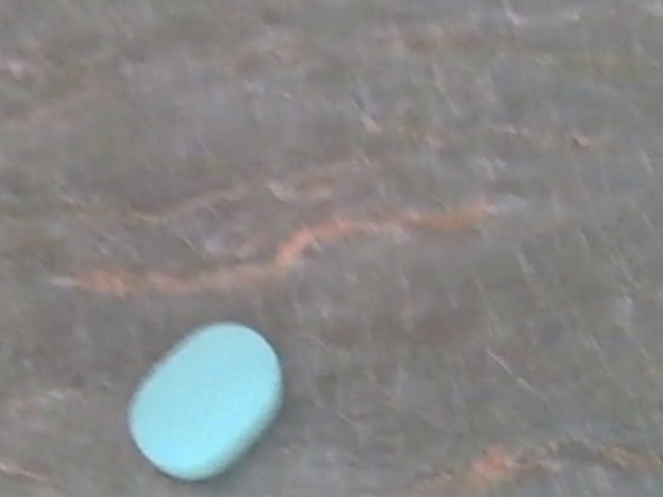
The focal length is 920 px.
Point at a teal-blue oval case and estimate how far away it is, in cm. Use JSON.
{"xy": [207, 402], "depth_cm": 32.4}
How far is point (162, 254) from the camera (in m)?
0.378
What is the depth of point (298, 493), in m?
0.330
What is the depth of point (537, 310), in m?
0.341
